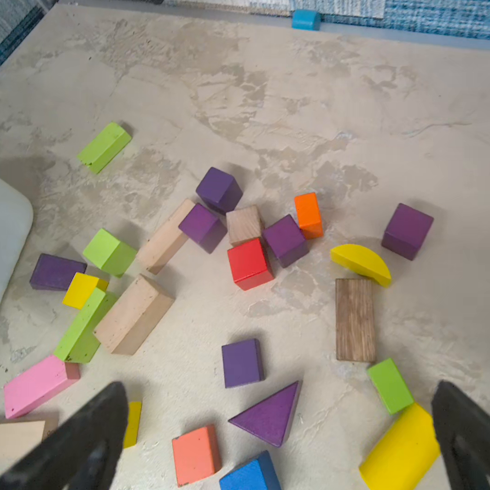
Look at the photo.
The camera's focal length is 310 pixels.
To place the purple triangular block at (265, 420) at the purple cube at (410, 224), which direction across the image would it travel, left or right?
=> Right.
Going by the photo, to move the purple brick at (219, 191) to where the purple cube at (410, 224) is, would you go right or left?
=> Right.
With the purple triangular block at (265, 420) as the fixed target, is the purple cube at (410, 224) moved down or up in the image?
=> Down.
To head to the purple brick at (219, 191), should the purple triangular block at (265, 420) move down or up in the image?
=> Up.
